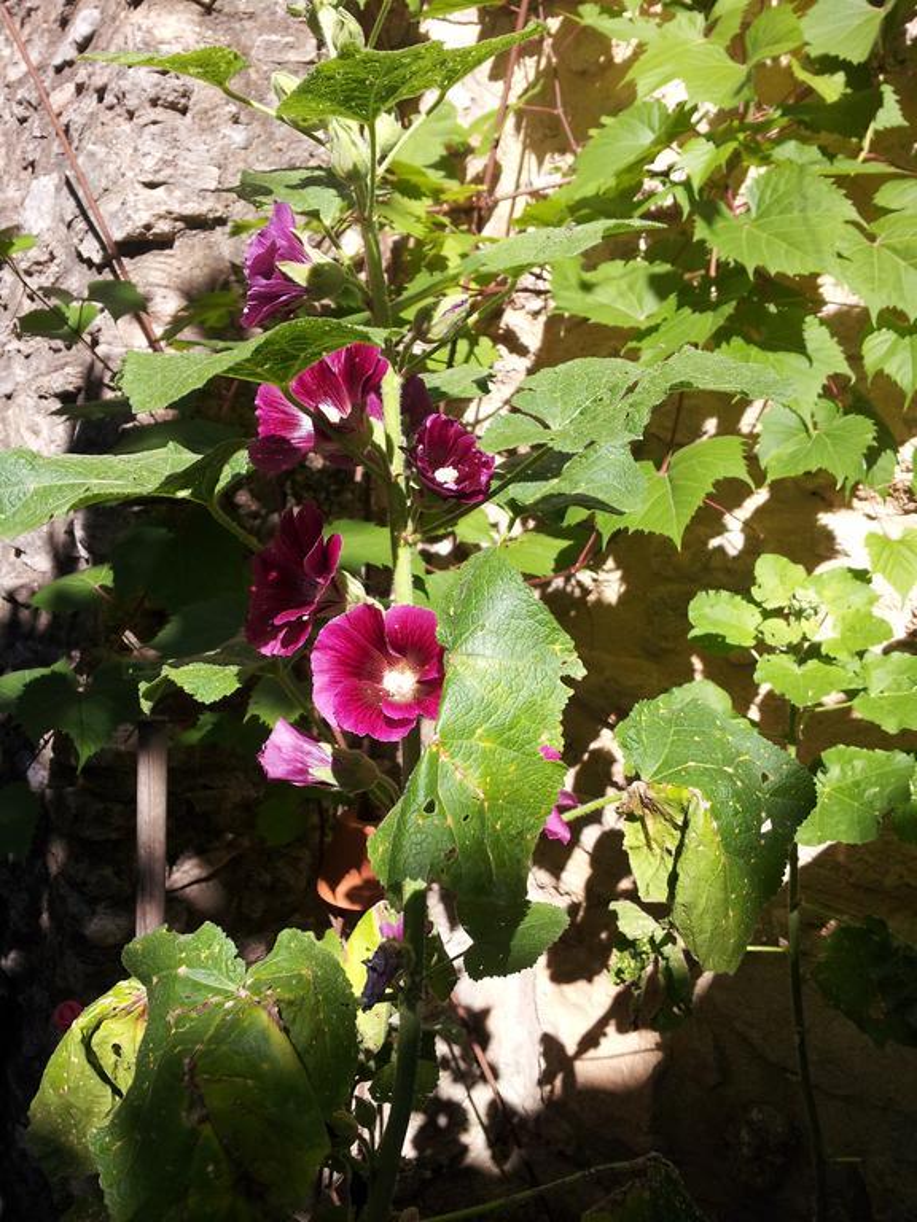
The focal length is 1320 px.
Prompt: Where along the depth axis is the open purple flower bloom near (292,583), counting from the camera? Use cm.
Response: 82.4cm

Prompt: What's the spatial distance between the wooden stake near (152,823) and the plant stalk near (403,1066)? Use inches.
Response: 14.6in

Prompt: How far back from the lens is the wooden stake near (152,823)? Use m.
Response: 1.106m

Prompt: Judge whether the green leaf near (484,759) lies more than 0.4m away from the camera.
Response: yep

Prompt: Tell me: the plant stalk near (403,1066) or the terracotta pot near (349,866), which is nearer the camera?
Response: the plant stalk

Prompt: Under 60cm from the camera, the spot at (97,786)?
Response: nope

